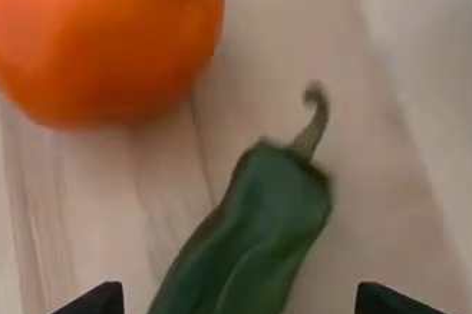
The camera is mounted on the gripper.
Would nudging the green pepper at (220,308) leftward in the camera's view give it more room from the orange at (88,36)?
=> no
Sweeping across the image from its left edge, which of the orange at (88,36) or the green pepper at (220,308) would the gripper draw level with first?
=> the orange
